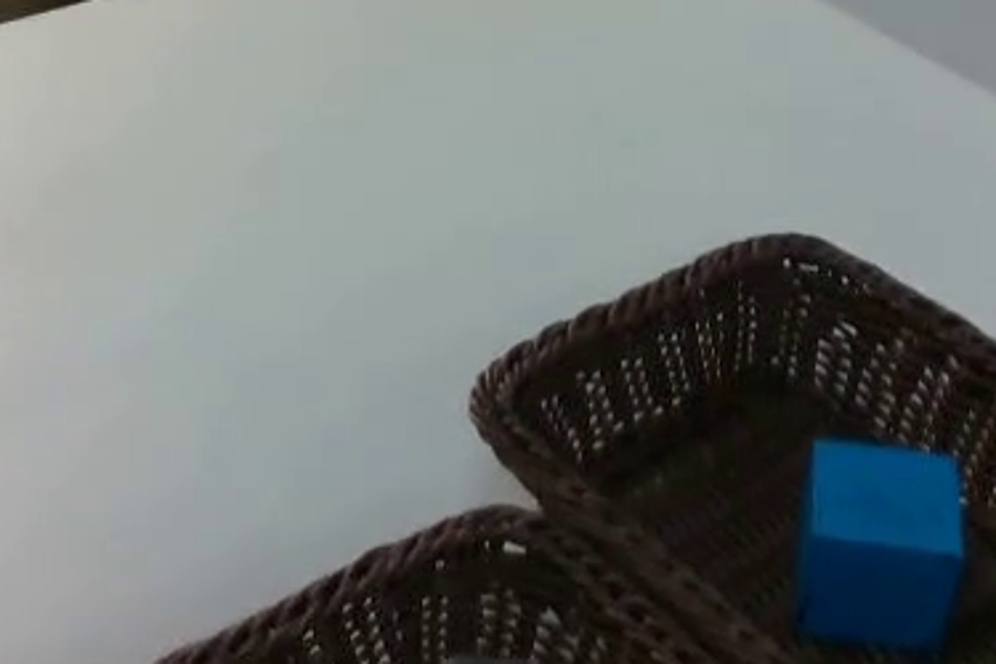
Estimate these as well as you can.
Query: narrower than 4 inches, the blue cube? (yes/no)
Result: yes
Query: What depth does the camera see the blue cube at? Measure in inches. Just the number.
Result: 21.5
